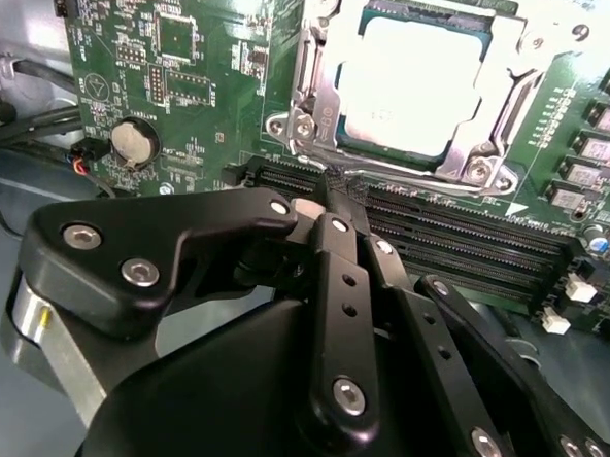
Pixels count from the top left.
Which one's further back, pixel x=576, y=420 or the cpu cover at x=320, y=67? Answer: the cpu cover at x=320, y=67
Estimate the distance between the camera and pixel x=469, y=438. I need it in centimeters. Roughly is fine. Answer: approximately 6 cm
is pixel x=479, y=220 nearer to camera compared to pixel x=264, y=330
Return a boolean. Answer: false
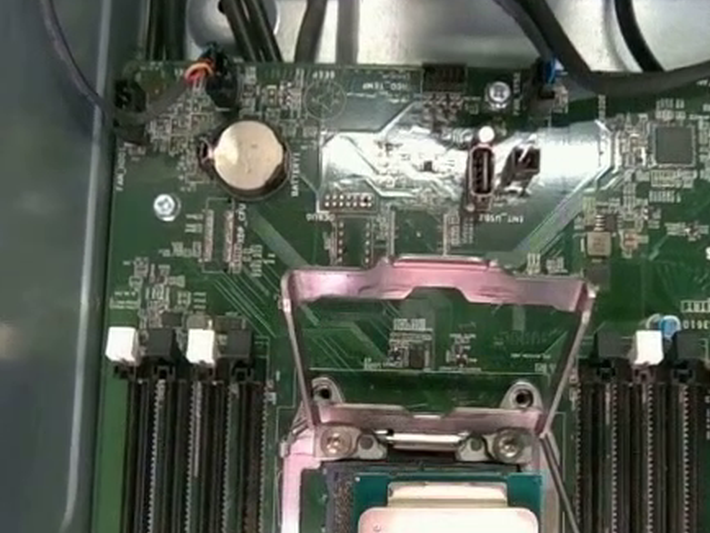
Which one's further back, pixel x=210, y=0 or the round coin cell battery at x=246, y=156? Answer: pixel x=210, y=0
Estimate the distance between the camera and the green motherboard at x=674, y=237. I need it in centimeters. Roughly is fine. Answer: approximately 18 cm
